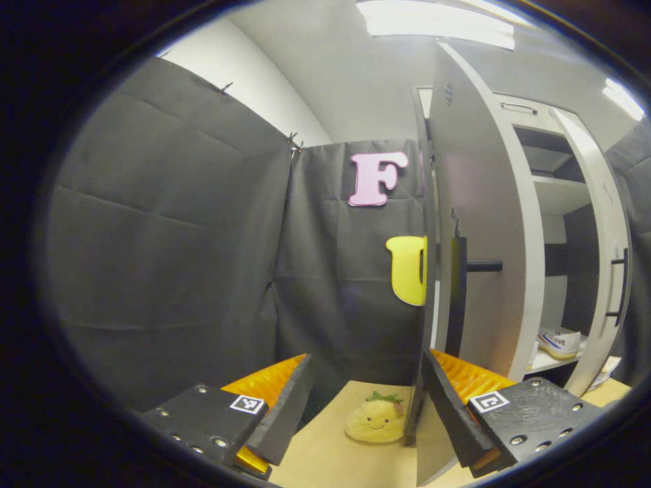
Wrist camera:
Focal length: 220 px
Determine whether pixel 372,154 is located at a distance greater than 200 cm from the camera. No
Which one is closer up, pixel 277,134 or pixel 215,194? Pixel 215,194
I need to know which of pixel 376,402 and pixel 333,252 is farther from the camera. Pixel 333,252
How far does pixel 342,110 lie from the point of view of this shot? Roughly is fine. 273 cm
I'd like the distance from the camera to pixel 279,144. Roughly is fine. 126 cm
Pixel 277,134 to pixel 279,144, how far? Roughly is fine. 8 cm
